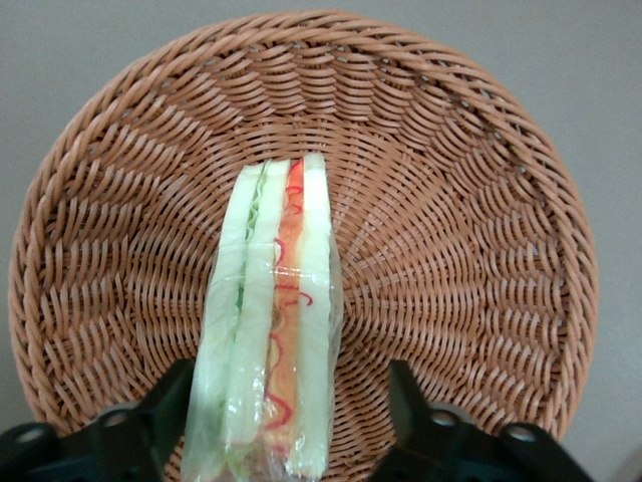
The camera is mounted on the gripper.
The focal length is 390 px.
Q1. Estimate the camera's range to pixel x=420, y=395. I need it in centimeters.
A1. about 12.3 cm

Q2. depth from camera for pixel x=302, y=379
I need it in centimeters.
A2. about 13.4 cm

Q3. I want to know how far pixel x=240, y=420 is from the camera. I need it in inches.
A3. about 4.9 in

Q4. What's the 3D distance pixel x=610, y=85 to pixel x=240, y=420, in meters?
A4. about 0.278 m

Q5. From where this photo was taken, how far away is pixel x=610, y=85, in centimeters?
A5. about 23.7 cm

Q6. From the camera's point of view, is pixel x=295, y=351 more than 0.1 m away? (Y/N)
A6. Y

